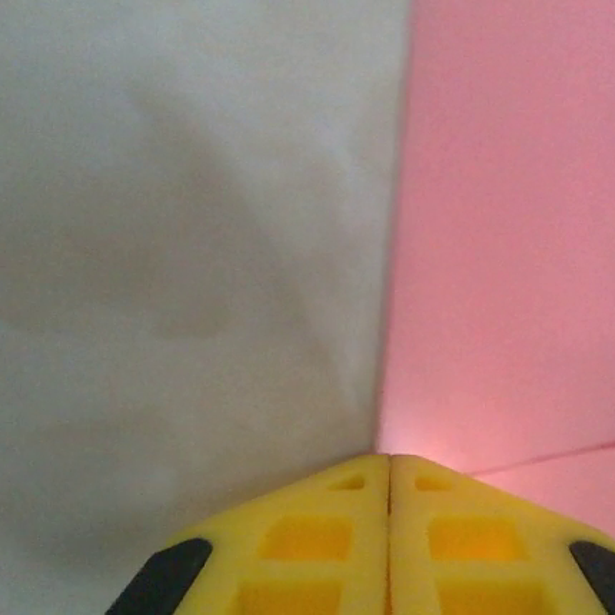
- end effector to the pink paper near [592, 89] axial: 4.1 centimeters
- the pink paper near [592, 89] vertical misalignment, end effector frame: up by 5.7 centimeters
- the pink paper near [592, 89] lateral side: right
